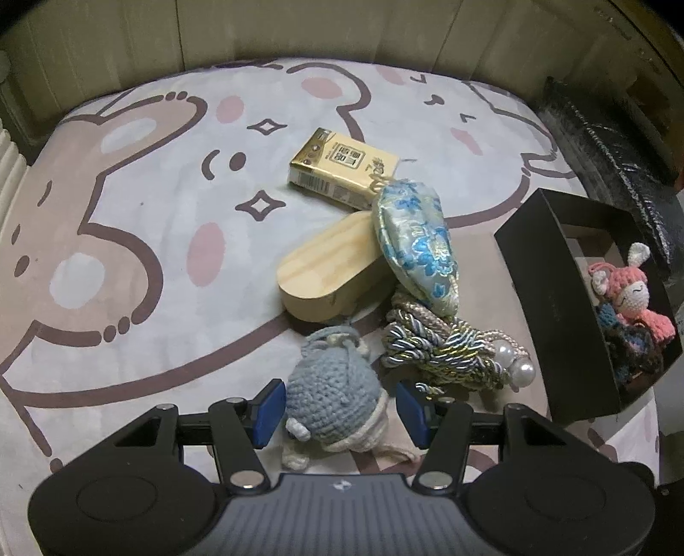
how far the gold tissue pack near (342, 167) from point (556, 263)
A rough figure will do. 177 mm
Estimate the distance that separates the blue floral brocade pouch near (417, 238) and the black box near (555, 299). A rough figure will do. 133 mm
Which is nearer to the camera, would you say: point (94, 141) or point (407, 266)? point (407, 266)
